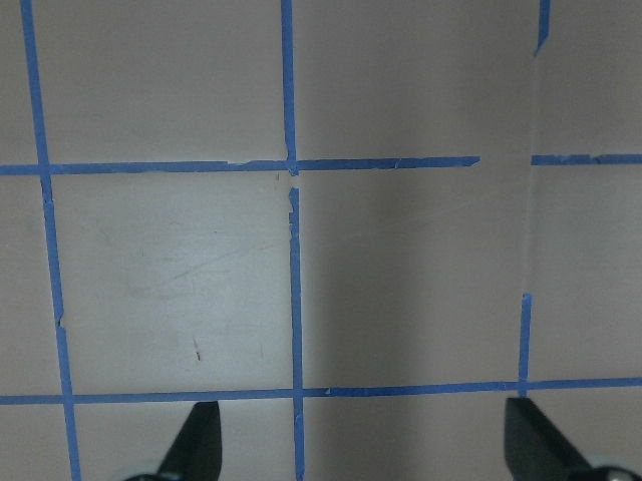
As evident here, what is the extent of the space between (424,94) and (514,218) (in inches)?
6.03

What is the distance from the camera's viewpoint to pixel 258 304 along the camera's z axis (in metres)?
0.48

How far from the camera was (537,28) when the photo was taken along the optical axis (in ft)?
1.44

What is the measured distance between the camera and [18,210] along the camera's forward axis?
17.83 inches

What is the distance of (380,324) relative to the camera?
1.584 feet

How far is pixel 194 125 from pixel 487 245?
1.025 ft

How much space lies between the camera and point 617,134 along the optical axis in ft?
1.50

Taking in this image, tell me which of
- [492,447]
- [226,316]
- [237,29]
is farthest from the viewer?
[492,447]

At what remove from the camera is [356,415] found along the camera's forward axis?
0.50m

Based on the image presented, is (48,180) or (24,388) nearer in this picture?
(48,180)

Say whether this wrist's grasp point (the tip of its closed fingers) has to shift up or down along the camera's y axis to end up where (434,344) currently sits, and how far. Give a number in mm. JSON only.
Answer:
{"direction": "down", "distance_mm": 49}

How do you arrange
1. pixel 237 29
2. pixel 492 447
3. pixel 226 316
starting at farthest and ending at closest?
pixel 492 447 → pixel 226 316 → pixel 237 29

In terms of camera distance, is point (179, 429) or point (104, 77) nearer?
point (104, 77)

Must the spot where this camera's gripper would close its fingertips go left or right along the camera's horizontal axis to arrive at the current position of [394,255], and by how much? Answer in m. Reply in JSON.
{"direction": "right", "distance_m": 0.060}

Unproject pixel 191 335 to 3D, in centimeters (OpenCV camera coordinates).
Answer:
(-13.6, 9.6, 47.9)

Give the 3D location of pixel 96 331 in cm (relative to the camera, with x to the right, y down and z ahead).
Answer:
(-23.2, 9.1, 47.5)

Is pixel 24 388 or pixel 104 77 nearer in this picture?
pixel 104 77

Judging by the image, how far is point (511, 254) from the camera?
1.556 feet

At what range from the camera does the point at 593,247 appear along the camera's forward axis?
47.5 centimetres

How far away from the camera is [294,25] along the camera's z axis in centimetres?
43.3

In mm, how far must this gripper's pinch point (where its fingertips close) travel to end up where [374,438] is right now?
379

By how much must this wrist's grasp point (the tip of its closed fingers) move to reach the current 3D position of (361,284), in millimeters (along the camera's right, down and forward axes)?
(26, -15, 315)

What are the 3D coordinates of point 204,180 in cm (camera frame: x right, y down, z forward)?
(-11.6, -6.0, 45.4)

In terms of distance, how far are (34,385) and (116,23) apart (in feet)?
1.22

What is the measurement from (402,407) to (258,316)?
0.602 ft

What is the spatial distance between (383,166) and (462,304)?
0.16 meters

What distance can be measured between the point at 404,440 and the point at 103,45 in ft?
1.64
